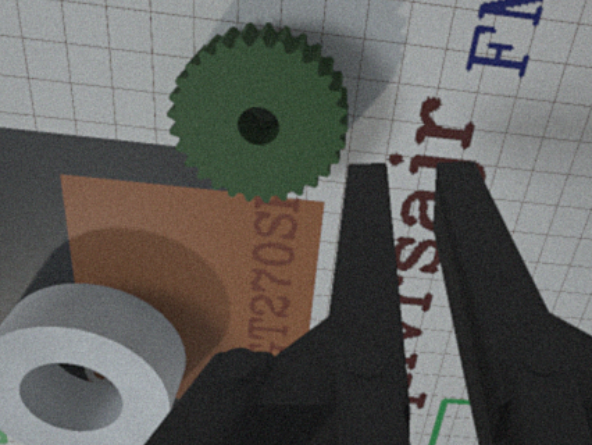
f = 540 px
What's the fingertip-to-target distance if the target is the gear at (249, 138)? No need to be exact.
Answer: 0.05 m.
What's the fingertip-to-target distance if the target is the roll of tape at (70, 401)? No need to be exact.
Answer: 0.15 m.
